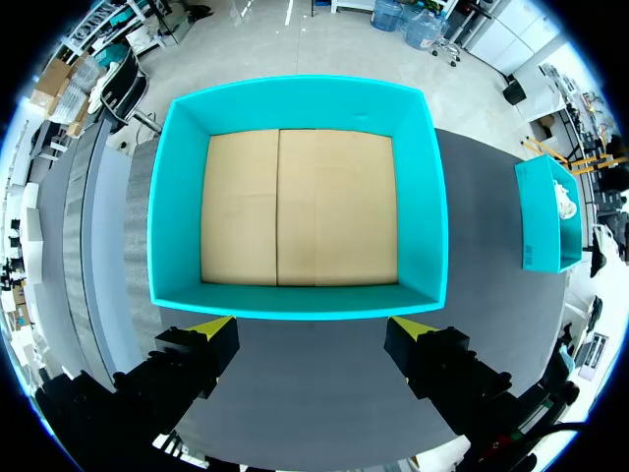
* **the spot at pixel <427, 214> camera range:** 247mm
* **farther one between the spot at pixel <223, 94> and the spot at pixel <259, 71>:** the spot at pixel <259, 71>
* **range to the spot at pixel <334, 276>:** 343mm
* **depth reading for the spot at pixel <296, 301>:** 252mm
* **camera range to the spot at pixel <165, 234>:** 238mm
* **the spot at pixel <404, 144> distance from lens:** 296mm
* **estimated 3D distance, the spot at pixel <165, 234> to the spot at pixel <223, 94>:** 216mm
